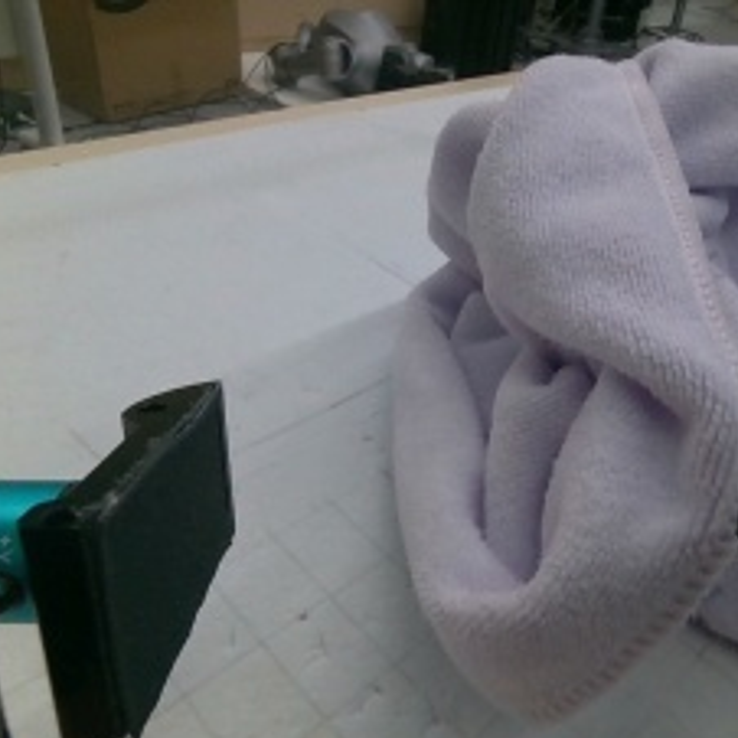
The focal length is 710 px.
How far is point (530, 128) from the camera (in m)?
0.158
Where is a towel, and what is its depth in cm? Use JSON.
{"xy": [628, 298], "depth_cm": 13.1}
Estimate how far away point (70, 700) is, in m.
0.069
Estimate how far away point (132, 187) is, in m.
0.342
